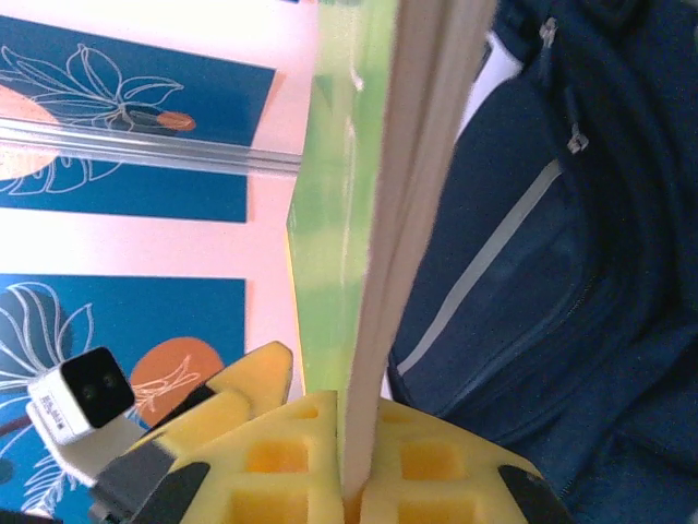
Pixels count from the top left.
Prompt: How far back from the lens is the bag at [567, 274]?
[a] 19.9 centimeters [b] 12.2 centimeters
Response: a

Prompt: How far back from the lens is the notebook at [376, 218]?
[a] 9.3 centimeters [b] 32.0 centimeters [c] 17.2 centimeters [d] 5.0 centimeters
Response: d

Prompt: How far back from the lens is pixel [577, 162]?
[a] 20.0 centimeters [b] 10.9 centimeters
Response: a

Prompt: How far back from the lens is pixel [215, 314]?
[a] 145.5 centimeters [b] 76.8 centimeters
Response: b

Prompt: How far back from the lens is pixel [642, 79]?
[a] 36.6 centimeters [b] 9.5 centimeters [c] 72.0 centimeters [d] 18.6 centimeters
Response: d

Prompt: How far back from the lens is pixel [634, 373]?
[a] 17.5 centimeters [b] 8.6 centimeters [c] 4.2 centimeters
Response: a

